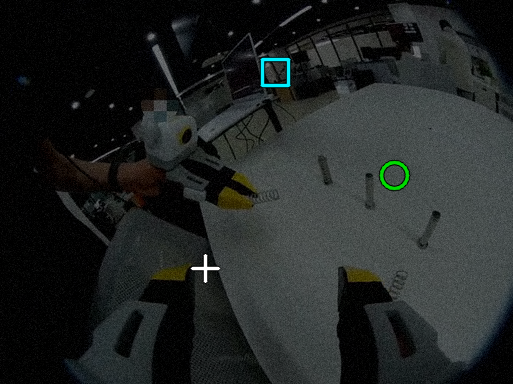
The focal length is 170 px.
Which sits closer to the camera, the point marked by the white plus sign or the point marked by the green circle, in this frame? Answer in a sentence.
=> Between the point marked by the white plus sign and the point marked by the green circle, the lens is nearest to the point marked by the green circle.
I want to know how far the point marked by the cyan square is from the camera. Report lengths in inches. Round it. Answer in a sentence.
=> The distance from the camera to the point marked by the cyan square is 186 inches.
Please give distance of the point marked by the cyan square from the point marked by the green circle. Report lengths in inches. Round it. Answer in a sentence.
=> The 3D distance between the point marked by the cyan square and the point marked by the green circle comes to 243 inches.
